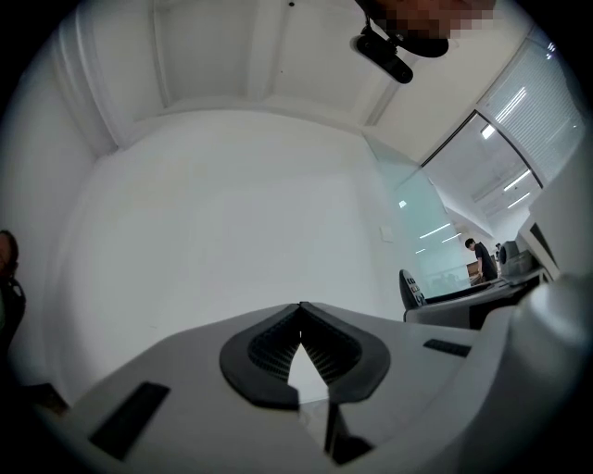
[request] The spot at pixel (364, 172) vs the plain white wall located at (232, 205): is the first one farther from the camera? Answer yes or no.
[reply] yes
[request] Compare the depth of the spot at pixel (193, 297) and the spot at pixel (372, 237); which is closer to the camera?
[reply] The spot at pixel (193, 297), it seems.
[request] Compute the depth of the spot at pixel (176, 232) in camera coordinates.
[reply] Close to 18.1 in.
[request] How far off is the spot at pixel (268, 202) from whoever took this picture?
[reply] 23.9 in or so.
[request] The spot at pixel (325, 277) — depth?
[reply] Estimated at 21.1 in.
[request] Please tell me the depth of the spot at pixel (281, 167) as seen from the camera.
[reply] The camera is 28.0 in from the spot at pixel (281, 167).
